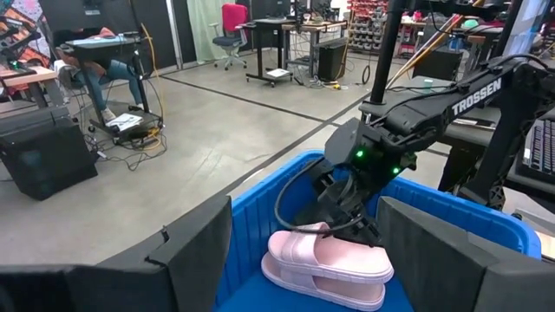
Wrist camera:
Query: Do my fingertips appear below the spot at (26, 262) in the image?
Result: no
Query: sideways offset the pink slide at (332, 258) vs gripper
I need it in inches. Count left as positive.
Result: -3.3
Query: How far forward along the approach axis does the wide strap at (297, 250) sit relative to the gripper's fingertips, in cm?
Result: 33.4
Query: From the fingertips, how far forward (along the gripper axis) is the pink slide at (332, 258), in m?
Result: 0.317
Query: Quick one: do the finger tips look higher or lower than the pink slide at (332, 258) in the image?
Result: higher
